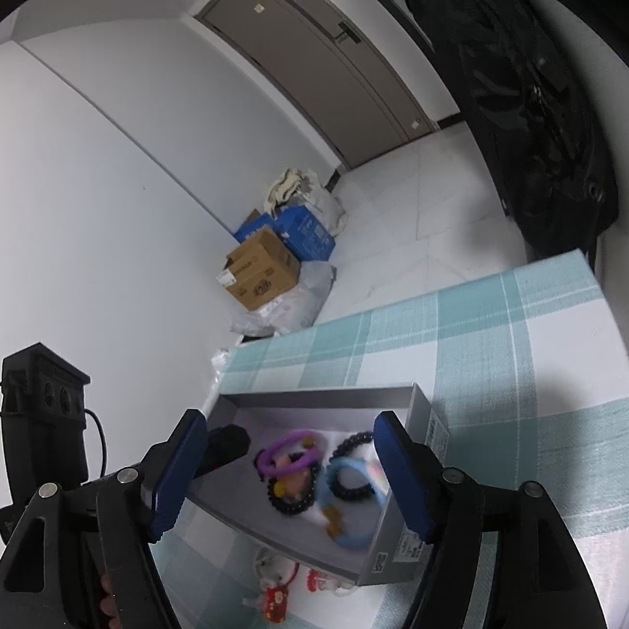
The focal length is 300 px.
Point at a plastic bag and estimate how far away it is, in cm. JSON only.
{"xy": [294, 311], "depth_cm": 110.4}
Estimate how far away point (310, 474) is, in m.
0.20
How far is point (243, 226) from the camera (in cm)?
135.8
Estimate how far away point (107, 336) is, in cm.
90.6
